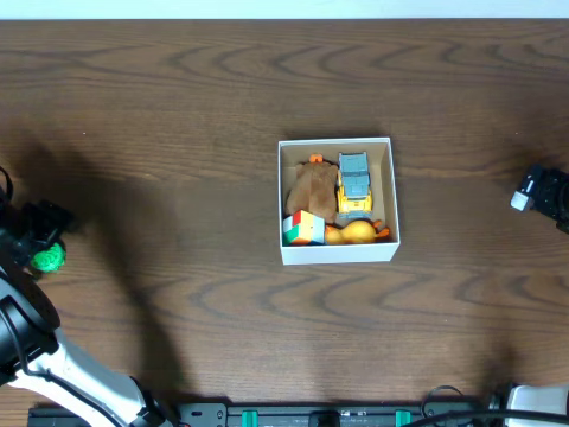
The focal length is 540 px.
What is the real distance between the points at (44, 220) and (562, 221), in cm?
75.1
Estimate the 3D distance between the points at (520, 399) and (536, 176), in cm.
30.1
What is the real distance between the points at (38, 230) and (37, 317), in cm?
36.9
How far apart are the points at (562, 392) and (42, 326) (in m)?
0.521
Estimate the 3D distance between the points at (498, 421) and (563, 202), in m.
0.299
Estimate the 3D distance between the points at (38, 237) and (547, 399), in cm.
71.8
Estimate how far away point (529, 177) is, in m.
0.755
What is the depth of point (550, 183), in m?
0.734
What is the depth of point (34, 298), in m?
0.508
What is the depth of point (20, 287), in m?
0.489
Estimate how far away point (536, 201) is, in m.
0.730
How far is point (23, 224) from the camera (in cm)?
77.2
